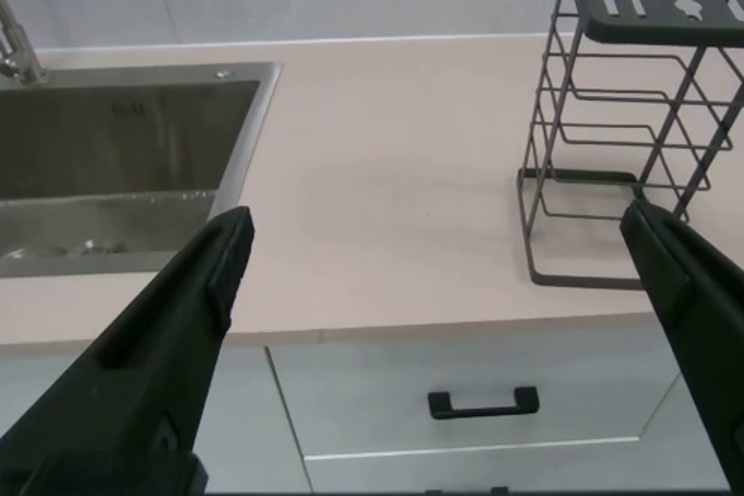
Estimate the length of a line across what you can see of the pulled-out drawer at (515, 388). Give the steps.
Real size ~ 37.1 cm
Edge pixels: (286, 402), (671, 380)
Size in the image = sqrt((671 - 286)**2 + (402 - 380)**2) = 386 px
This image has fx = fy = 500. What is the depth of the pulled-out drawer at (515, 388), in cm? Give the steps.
Distance = focal length * real size / size in the image = 500 * 37.1 / 386 = 48.1 cm
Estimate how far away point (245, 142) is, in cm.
58.6
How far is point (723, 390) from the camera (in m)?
0.090
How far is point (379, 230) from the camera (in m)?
0.463
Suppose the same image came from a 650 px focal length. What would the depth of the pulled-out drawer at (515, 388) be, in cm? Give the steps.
Distance = focal length * real size / size in the image = 650 * 37.1 / 386 = 62.5 cm
